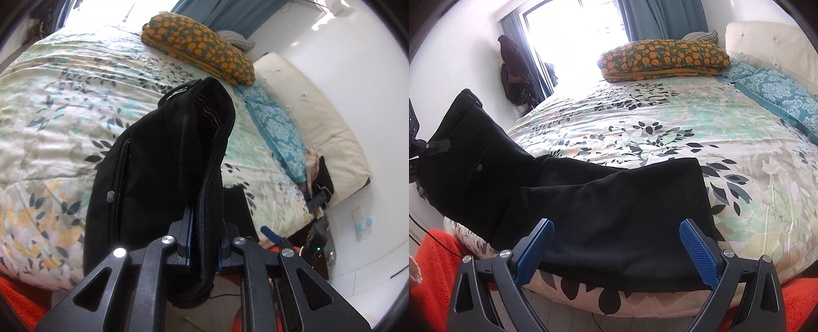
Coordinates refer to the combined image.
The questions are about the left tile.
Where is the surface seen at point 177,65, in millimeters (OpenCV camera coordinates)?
(-157, -651, 822)

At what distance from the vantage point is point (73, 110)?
27.9 centimetres

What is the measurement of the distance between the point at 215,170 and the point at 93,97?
446mm

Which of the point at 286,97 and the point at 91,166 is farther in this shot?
the point at 286,97

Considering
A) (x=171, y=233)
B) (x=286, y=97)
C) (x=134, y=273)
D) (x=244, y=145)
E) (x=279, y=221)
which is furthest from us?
(x=286, y=97)

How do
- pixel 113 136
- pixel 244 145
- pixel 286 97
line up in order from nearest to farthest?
1. pixel 113 136
2. pixel 244 145
3. pixel 286 97

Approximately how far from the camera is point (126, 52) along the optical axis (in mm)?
573

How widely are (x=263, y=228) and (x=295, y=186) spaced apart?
0.60 m

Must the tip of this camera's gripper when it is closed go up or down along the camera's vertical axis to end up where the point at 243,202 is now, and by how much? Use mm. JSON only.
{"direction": "down", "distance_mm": 56}

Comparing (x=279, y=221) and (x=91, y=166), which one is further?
(x=279, y=221)

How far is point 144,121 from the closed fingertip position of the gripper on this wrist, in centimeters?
10.2

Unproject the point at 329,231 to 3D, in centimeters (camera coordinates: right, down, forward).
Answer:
(97.7, 48.1, 85.6)

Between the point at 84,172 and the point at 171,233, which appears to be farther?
the point at 84,172

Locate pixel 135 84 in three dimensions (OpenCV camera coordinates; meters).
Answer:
(-0.244, -0.311, 0.478)

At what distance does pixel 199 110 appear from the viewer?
11.5 cm

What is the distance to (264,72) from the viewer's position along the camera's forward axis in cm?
132.3

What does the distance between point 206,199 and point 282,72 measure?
1621 millimetres

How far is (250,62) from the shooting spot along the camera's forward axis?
1044 millimetres

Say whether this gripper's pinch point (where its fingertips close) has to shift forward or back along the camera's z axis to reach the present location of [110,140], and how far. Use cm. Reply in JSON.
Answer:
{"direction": "forward", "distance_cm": 18.3}

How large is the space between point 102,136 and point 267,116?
1.03 m

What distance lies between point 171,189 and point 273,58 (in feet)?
5.99

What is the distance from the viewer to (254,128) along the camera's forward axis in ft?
3.02

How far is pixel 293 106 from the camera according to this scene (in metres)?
1.07

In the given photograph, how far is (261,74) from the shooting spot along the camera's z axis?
134.8 cm

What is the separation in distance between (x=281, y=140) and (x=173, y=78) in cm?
72.0

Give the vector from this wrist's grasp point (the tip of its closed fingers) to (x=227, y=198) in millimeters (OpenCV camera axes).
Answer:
(63, 39, 259)

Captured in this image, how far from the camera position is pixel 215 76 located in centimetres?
107.1
